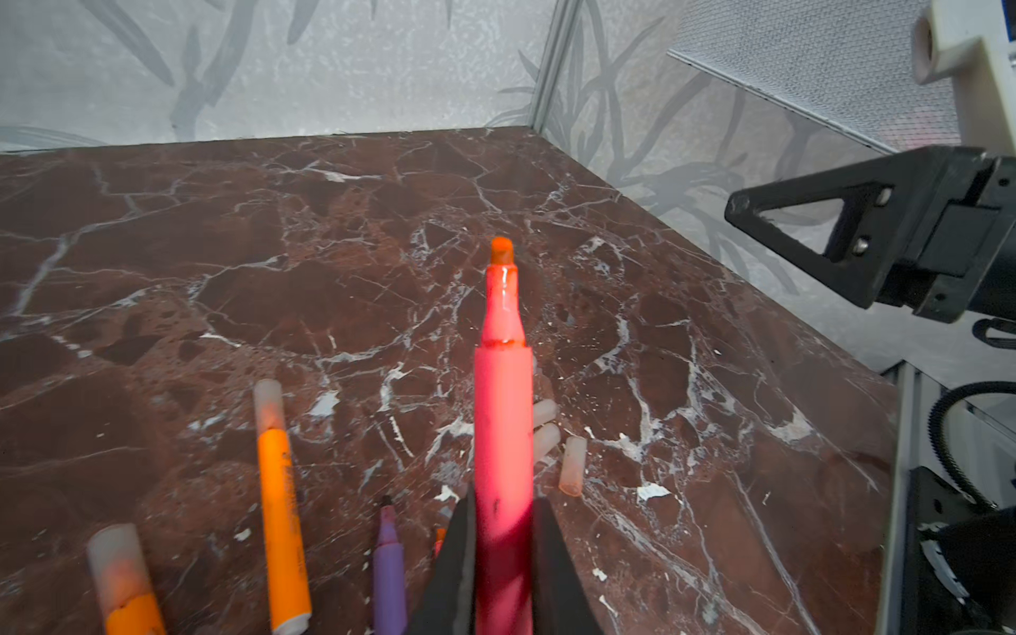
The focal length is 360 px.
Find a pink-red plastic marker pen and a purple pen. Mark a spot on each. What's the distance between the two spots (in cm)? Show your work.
Pink-red plastic marker pen: at (502, 415), depth ≈ 7.8 cm
Purple pen: at (389, 572), depth ≈ 18.3 cm
Offset in the image plane ≈ 11.8 cm
Depth offset = 18.3 − 7.8 = 10.5 cm
Distance = √(offset in the image plane² + depth offset²) = √(11.8² + 10.5²) = 15.8 cm
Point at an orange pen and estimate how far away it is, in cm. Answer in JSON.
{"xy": [283, 543], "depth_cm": 17.9}
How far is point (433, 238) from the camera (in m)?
0.400
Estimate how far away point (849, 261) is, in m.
0.173
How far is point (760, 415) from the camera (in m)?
0.349
